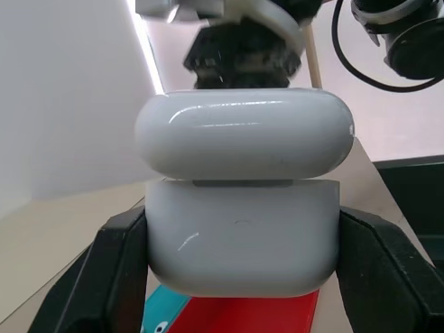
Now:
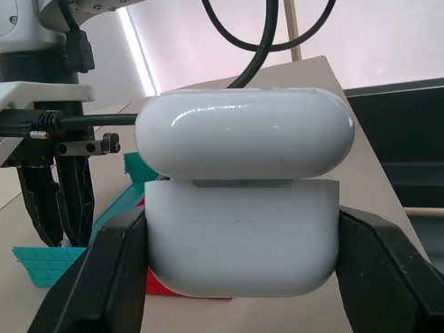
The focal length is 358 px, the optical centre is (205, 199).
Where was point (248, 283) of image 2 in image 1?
moved
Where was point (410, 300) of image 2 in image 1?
on the gripper
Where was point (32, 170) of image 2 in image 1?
hidden
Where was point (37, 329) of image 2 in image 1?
on the gripper
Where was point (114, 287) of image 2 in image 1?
on the gripper
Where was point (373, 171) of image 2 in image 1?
hidden
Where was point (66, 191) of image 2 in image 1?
hidden
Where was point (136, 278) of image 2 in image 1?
on the gripper
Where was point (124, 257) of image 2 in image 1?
on the gripper
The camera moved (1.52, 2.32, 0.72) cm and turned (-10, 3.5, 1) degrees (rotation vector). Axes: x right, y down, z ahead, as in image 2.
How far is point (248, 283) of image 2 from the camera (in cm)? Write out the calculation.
Same point in image 1: it moved, so can't triangulate
Depth by eye ≈ 8.5 cm
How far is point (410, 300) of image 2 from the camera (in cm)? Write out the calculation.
Same point in image 1: it moves with the camera, so can't triangulate
Depth by eye ≈ 6.0 cm
